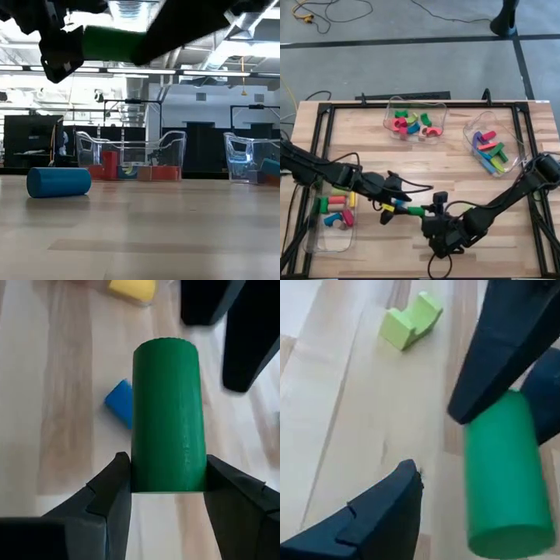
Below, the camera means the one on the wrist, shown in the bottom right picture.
The green cylinder located at 507,480 has a width of 0.029 meters.
Physically, the green cylinder located at 507,480 is about 0.057 meters in length.
Of the green cylinder located at 507,480 and the light green arch block located at 410,321, the camera is farther from the light green arch block.
